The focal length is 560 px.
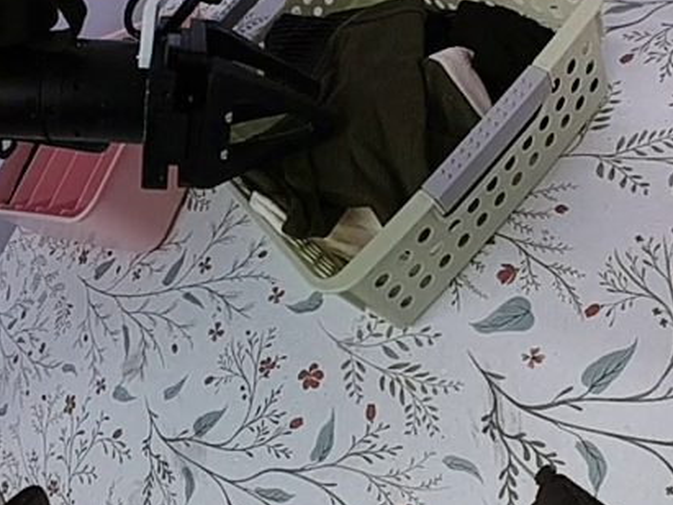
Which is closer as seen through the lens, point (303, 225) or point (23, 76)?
point (23, 76)

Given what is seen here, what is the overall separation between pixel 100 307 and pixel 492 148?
15.32 inches

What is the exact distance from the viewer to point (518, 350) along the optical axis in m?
0.27

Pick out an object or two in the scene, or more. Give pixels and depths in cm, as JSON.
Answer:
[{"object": "table", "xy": [418, 386], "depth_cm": 29.2}]

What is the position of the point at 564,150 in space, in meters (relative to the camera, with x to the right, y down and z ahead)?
(0.132, -0.058, 0.302)

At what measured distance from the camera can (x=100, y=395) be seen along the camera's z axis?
1.404 ft

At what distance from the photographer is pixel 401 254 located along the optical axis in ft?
0.86

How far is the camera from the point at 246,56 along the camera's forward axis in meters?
0.30

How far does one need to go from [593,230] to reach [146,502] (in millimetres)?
335

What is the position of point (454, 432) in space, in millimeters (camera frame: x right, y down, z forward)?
(60, 90, 269)

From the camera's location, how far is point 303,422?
31.8 centimetres

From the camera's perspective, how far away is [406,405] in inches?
11.41

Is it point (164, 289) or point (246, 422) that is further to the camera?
point (164, 289)

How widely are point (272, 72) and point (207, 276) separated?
176mm

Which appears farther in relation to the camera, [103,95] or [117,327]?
[117,327]

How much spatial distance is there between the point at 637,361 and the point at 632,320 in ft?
0.07

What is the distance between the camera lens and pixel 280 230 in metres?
0.28

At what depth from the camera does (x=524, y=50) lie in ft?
0.96
